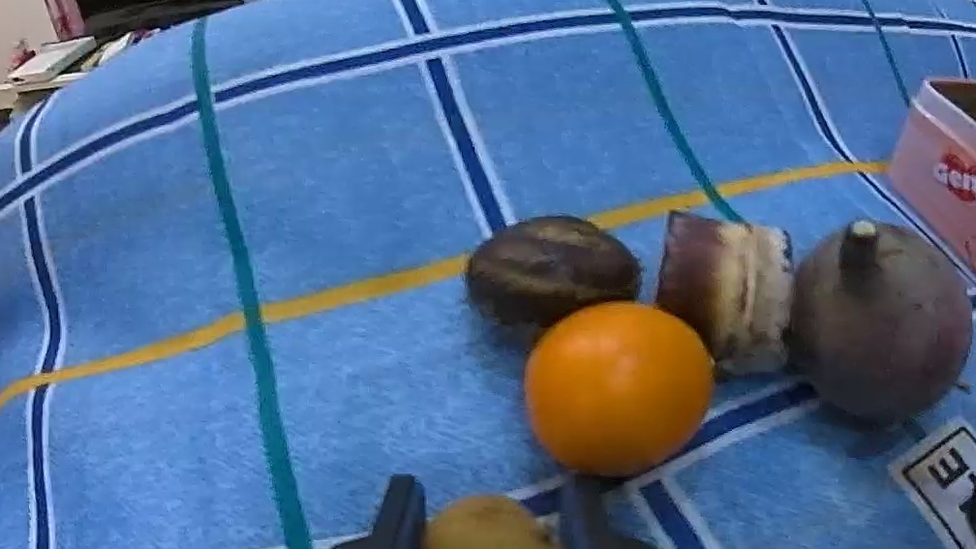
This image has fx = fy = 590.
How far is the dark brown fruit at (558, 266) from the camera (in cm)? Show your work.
Actual size ≈ 4.1 cm
Endpoints: (469, 295), (624, 245)
Apparent size = √((624 - 469)² + (295 - 245)²) = 163 px
Distance from the camera = focal length × actual size / apparent size = 590 × 4.1 / 163 = 14.8 cm
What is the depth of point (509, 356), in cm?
15.5
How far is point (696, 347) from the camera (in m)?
0.120
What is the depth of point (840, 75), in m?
0.222
